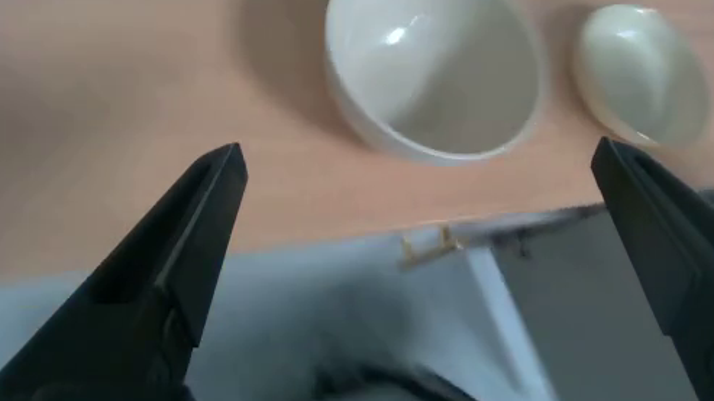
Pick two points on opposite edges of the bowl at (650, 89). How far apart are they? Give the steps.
True span: about 14.2 cm
Edge pixels: (586, 21), (696, 138)
Span in pixels = sqrt((696 - 586)^2 + (138 - 21)^2) = 161 px
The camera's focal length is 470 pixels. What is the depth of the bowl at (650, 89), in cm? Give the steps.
Depth = focal length * true span / span in pixels = 470 * 14.2 / 161 = 41.5 cm
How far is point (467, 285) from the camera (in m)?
1.163
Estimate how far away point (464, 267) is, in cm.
117.3
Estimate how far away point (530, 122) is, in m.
0.281
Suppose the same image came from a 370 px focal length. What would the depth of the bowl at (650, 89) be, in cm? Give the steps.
Depth = focal length * true span / span in pixels = 370 * 14.2 / 161 = 32.6 cm
